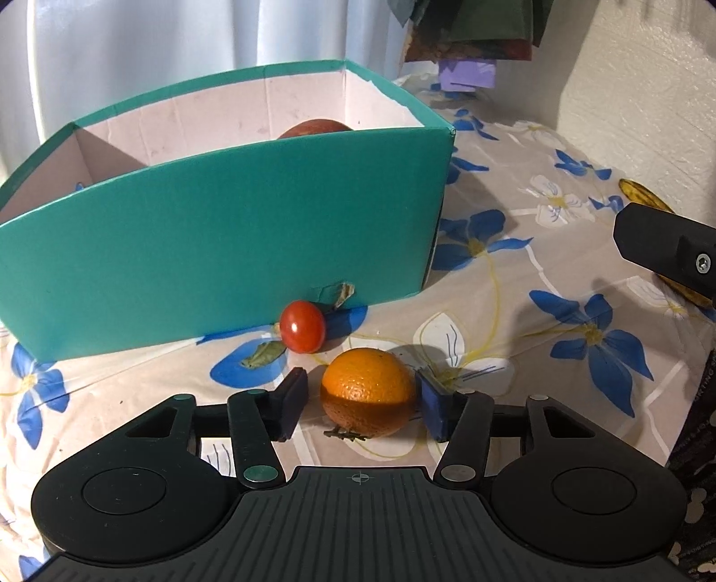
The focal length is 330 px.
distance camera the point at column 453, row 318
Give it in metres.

The camera is 0.196 metres from the point at column 453, row 318.

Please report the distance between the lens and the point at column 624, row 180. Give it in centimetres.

About 34.3 centimetres.

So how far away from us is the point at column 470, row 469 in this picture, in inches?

Around 2.4 inches.

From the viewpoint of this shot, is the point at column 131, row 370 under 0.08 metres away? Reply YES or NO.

NO.

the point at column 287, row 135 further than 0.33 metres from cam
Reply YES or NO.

NO.

